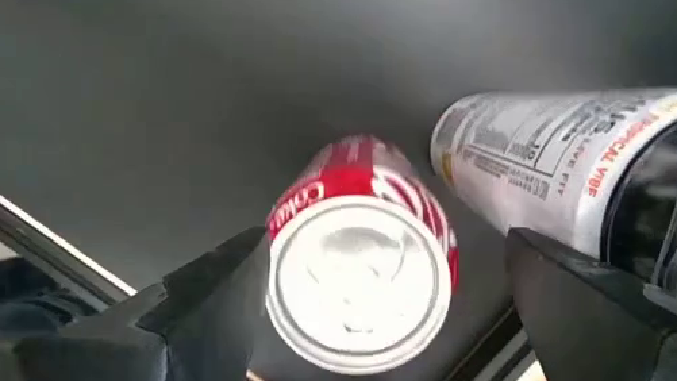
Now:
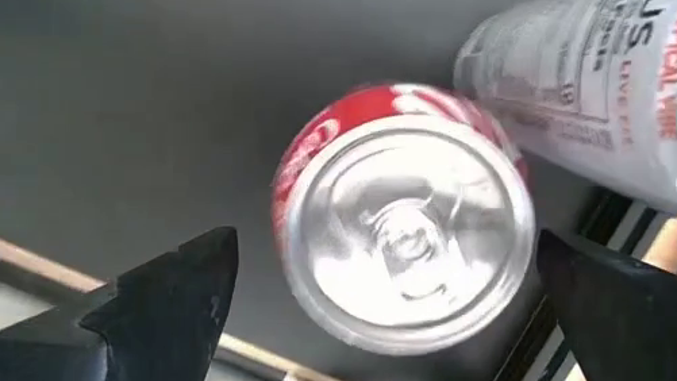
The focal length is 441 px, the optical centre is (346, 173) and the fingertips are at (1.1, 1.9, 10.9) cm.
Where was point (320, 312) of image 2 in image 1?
[283, 325]
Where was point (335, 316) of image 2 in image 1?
[293, 331]
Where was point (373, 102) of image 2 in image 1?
[354, 178]
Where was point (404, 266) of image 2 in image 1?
[351, 306]
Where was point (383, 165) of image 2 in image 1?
[351, 228]
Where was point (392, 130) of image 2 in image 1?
[363, 205]
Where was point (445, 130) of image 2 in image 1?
[402, 214]
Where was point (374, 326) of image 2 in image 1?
[320, 345]
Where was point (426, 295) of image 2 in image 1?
[362, 330]
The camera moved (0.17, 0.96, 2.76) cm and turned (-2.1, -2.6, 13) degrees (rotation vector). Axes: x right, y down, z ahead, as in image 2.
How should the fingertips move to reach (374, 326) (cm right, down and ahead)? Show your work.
Match in image 1: (320, 345)
Lens distortion: small
With the camera's turn undone = (320, 345) rotated by (2.1, 2.6, -13) degrees = (377, 326)
Parallax in x = 377 - 374 = 3 px, too small to triangulate
Depth by eye ≈ 10.2 cm
Right of the camera = (x - centre x) · depth / focal length = (374 - 346) · 10.2 / 441 = 0.6 cm
Down from the camera = (y - centre y) · depth / focal length = (326 - 173) · 10.2 / 441 = 3.5 cm
From the fingertips = (right, down, depth) - fingertips = (0.6, 3.5, 10.2) - (1.1, 1.9, 10.9) = (-0.5, 1.6, -0.7) cm
If I closed now, would that point be between the fingertips? maybe
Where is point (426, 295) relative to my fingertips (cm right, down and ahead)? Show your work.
Match in image 1: (362, 330)
Lens distortion: small
With the camera's turn undone = (362, 330) rotated by (2.1, 2.6, -13) degrees = (414, 303)
Parallax in x = 414 - 426 = -12 px
Pixels from centre = 414 - 346 = 68 px
Depth = (focal length · move right - pixels from centre · move ahead) / parallax = (441 · 0.17 - 68 · 2.76) / (-12) = (74.97 - 187.68) / (-12) = -112.71 / (-12) = 9.4 cm
Right of the camera = (x - centre x) · depth / focal length = (426 - 346) · 9.4 / 441 = 1.7 cm
Down from the camera = (y - centre y) · depth / focal length = (295 - 173) · 9.4 / 441 = 2.6 cm
From the fingertips = (right, down, depth) - fingertips = (1.7, 2.6, 9.4) - (1.1, 1.9, 10.9) = (0.6, 0.7, -1.5) cm
If I closed now, would that point be between the fingertips? yes
